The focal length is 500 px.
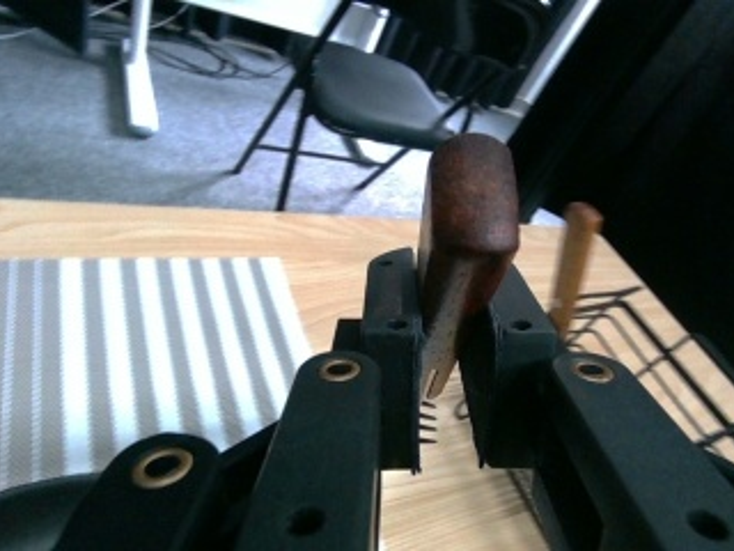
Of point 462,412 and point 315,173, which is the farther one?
point 315,173

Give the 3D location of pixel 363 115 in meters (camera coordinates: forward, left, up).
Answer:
(1.047, 0.006, 0.335)

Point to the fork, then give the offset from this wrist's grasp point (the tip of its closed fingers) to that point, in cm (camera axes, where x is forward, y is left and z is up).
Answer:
[459, 244], offset (-4.3, 0.2, 1.2)

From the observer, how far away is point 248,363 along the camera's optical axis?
0.335m

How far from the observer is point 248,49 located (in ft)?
6.683

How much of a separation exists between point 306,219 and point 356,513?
16.75 inches

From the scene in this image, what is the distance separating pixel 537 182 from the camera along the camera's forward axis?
1591mm

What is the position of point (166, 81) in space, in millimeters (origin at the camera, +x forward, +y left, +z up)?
(1665, 658, 638)

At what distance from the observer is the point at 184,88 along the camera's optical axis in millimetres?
1676

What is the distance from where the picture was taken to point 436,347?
95mm

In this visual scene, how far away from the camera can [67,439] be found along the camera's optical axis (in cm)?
26.3

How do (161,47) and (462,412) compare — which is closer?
(462,412)

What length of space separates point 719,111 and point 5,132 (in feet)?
6.004

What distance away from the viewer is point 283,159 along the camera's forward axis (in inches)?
62.89

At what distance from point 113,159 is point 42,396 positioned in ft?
3.972

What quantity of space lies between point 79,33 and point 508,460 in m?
1.579

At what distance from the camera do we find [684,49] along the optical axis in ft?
4.381

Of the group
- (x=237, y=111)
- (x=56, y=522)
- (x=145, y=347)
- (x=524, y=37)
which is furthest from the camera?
(x=237, y=111)
